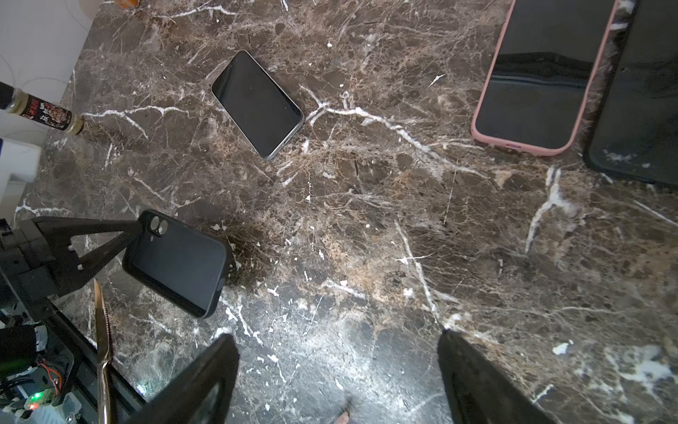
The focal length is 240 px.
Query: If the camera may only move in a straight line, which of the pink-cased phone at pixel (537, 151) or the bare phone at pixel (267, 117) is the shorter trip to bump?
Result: The pink-cased phone
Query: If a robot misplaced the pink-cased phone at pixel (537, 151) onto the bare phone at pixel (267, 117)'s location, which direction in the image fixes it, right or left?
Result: Right
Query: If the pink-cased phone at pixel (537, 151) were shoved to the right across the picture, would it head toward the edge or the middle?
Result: The edge
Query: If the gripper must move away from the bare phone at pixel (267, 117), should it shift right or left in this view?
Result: Right
